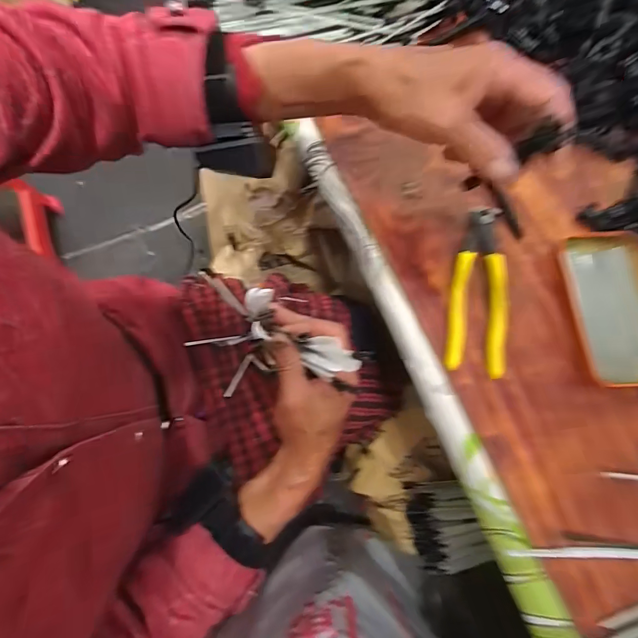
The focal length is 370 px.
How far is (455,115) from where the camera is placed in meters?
0.239

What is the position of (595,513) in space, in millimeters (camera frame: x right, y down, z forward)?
(221, 155, 294)

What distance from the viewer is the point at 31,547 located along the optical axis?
0.587 ft

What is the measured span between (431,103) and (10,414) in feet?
0.949

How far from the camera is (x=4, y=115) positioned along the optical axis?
21.0 centimetres

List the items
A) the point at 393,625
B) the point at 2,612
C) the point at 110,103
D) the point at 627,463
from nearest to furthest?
the point at 2,612 → the point at 110,103 → the point at 627,463 → the point at 393,625

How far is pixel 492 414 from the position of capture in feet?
1.052

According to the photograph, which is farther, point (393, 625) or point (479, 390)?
point (393, 625)

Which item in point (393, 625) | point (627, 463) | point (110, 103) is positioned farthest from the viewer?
point (393, 625)

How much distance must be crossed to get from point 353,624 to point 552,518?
379 mm

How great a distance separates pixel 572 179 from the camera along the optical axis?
1.306ft

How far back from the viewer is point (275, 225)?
71.7 cm

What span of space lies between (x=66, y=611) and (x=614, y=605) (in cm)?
36.7

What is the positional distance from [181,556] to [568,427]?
0.348 m

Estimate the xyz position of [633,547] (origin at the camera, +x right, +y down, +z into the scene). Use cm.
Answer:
(24.3, 17.7, 28.5)

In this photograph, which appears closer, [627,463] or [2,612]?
[2,612]

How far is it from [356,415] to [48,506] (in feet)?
1.409

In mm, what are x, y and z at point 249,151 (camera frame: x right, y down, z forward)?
(-58, -139, 304)

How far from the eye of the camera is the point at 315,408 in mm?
304

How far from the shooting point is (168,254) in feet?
3.854

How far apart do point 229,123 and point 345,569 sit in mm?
664

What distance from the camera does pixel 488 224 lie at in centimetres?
36.3
